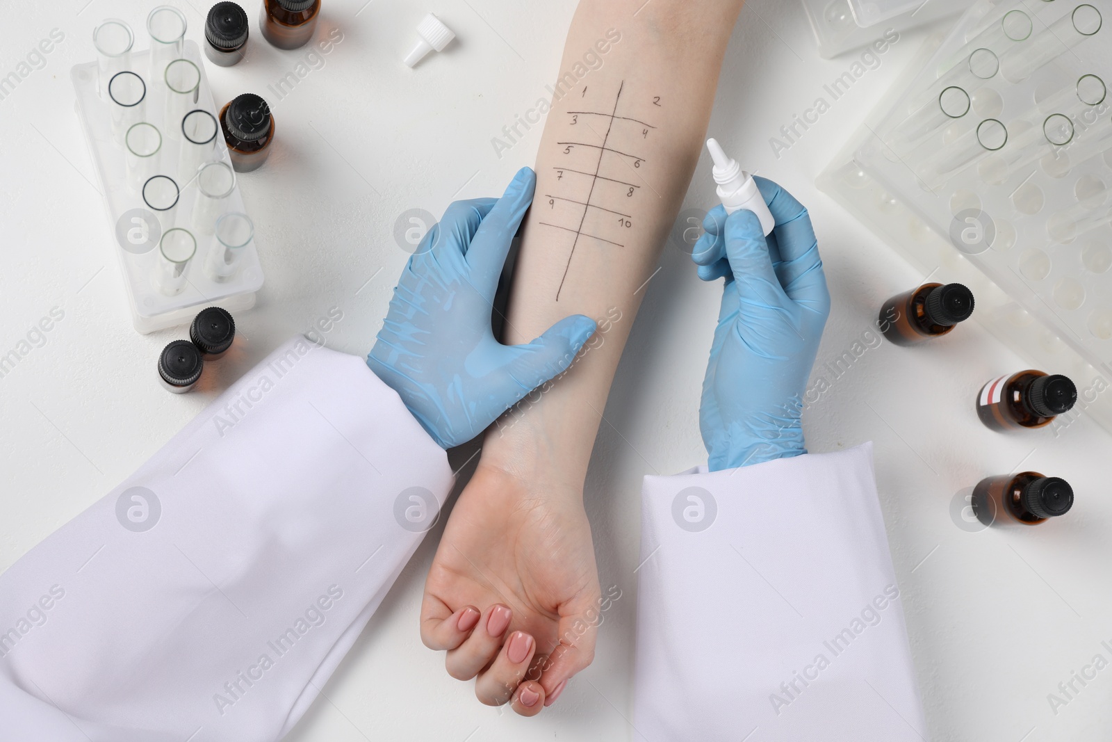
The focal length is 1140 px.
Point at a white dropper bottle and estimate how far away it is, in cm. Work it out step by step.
Position in the image: (739, 187)
Opposite edges: (706, 140), (771, 233)
Apparent size = √((771 − 706)² + (233 − 140)²) = 113 px
True size ≈ 6.3 cm
Depth = focal length × true size / apparent size = 1140 × 6.3 / 113 = 63.6 cm
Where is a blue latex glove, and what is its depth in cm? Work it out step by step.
Position in the image: (761, 329)
Opposite edges: (748, 465), (770, 180)
Apparent size = √((770 − 748)² + (465 − 180)²) = 286 px
True size ≈ 16.7 cm
Depth = focal length × true size / apparent size = 1140 × 16.7 / 286 = 66.6 cm
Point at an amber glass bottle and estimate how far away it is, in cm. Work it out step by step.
Position in the image: (1024, 400)
Opposite edges: (976, 408), (1076, 391)
Apparent size = √((1076 − 976)² + (408 − 391)²) = 101 px
True size ≈ 6.3 cm
Depth = focal length × true size / apparent size = 1140 × 6.3 / 101 = 71.1 cm
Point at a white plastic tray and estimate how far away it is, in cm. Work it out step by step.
Position in the image: (126, 202)
Opposite edges: (94, 63), (194, 313)
Apparent size = √((194 − 94)² + (313 − 63)²) = 269 px
True size ≈ 14.7 cm
Depth = focal length × true size / apparent size = 1140 × 14.7 / 269 = 62.3 cm
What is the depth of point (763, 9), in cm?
74.6
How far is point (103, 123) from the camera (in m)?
0.63
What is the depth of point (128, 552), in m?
0.58
